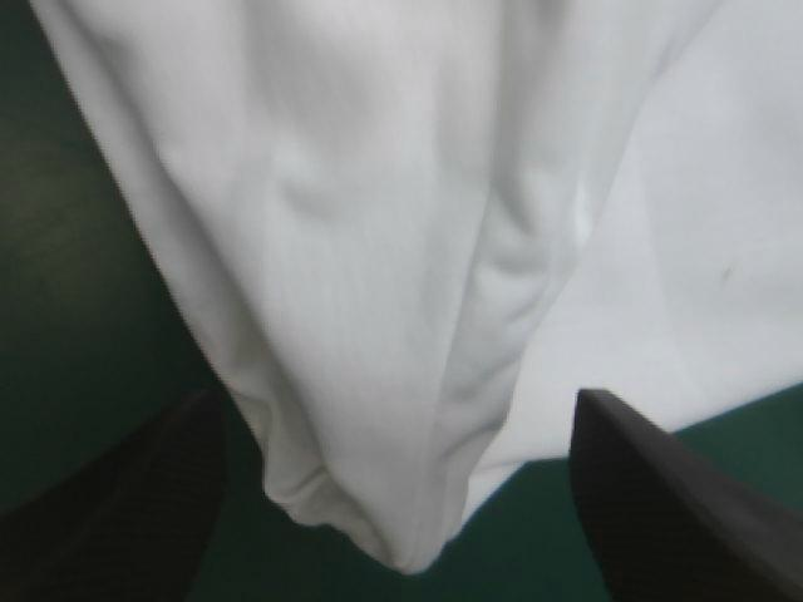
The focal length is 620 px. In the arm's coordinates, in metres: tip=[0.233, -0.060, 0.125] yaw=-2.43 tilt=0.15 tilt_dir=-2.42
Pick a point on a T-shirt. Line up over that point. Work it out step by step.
T-shirt: at (402, 275)
Where the gripper would land: (397, 404)
Error right in the picture: about 0.003 m
Error up in the picture: about 0.025 m
Picture right, in the arm's axes = (cos(yaw), sin(yaw)) = (cos(-2.43), sin(-2.43)) = (-0.757, -0.653)
Picture up, in the arm's axes = (-sin(yaw), cos(yaw)) = (0.653, -0.757)
Move = error right * picture right + error up * picture up = 0.003 * (-0.757, -0.653) + 0.025 * (0.653, -0.757) = (0.014, -0.021) m
Goal = tip + move = (0.233, -0.060) + (0.014, -0.021) = (0.247, -0.081) m
Distance to move = sqrt(0.014^2 + (-0.021)^2) = 0.025 m
Lined up to begin with (within 0.02 m)? 0.025 >= 0.02, so no
